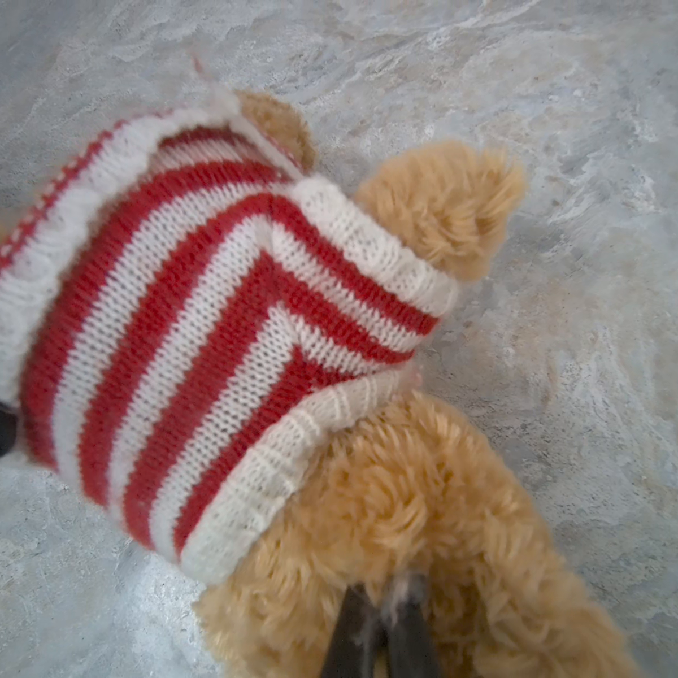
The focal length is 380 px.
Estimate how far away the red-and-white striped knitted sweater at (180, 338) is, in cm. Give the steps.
Real span ≈ 9.8 cm
Edges: (63, 478), (317, 177)
Span in pixels = √((317 - 63)² + (478 - 177)²) = 394 px
Distance from the camera = focal length · real span / span in pixels = 380 · 9.8 / 394 = 9.5 cm
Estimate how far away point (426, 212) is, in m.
0.095
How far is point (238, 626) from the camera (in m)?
0.099
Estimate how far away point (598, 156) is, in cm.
24.1
